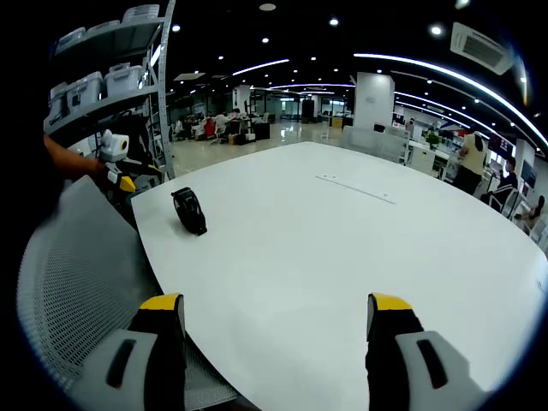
Which object lies further away from the lens, the point at [288, 122] or the tape measure near [189, 210]? The point at [288, 122].
Please report the distance between the lens and the point at [241, 252]. Roughly 0.32 m.
Can you tell me whether the point at [292, 114] or the point at [342, 148] is closer to the camera? The point at [342, 148].
depth of the point at [180, 166] Roughly 3.15 m.
What's the depth of the point at [255, 257] in this frame? Roughly 0.31 m.
